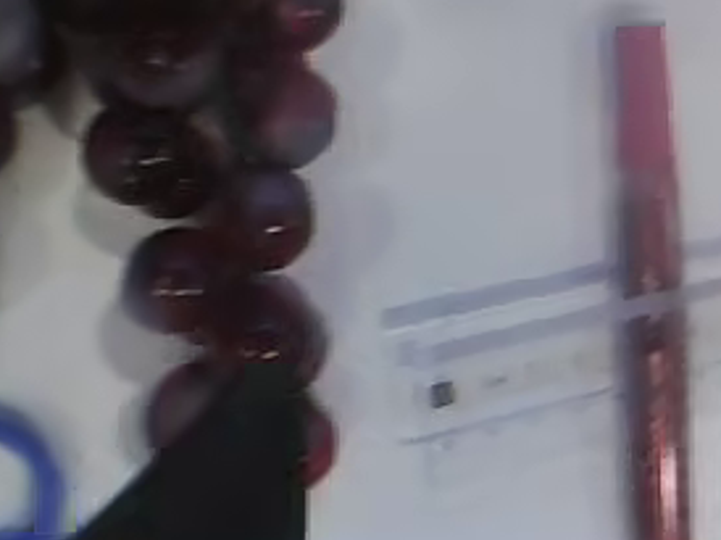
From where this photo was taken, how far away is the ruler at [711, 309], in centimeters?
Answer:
29.4
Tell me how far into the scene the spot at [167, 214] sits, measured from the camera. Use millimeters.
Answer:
239
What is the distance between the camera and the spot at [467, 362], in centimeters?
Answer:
26.9
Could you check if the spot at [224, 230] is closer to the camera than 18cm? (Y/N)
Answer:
N
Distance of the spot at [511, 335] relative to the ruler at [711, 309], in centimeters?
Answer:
5.0
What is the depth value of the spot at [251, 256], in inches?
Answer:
9.1
